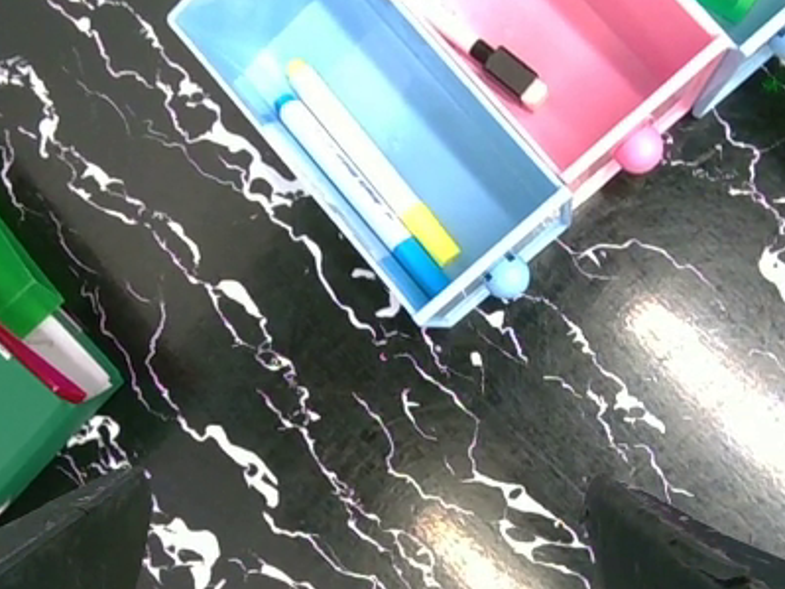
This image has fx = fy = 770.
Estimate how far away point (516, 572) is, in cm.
36.5
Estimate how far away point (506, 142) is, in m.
0.30
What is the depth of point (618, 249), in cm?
35.2
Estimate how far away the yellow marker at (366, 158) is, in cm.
37.3
